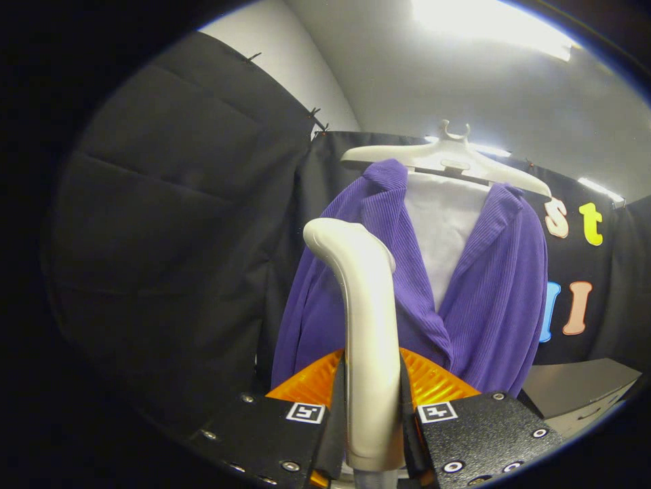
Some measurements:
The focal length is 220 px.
> Depth to the white shirt located at 443,231, please. Round it. Answer in a sentence.
It's about 25cm away.
> Of the garment steamer located at 365,305 and the point at 479,290, which lies nearer to the camera? Tell me briefly.
Looks like the garment steamer located at 365,305.
> depth from camera for the purple ribbed cardigan located at 494,299
Round it. Tell me briefly.
Somewhere near 19cm.
